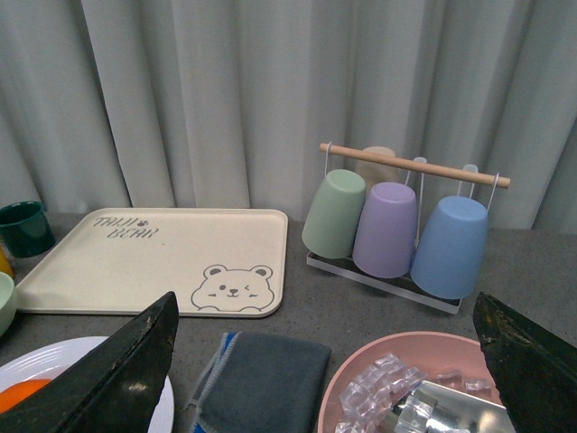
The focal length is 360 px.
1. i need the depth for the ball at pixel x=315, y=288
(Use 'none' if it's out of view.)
none
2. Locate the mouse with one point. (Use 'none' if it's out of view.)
none
3. Give the pixel coordinates of a pink bowl. (Use 'none' if it's out of view.)
x=358, y=367
